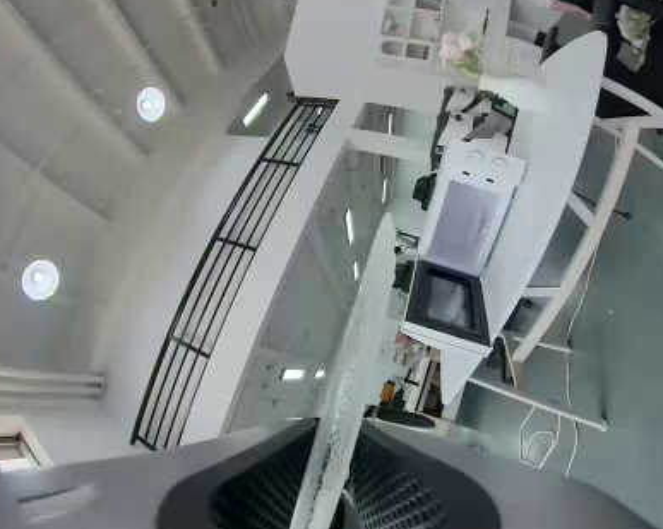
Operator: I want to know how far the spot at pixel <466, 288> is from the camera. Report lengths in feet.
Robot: 2.7
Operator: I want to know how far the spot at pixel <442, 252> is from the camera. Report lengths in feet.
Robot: 2.9
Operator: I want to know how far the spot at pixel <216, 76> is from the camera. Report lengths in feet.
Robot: 13.9
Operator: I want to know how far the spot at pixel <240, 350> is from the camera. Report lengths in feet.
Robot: 9.3
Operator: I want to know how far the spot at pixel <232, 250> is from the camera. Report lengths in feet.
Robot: 11.5
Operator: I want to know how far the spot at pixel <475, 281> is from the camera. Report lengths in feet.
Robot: 2.7
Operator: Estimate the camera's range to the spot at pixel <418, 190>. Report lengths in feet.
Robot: 10.4
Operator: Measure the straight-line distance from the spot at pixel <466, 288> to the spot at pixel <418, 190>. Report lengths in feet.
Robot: 8.7
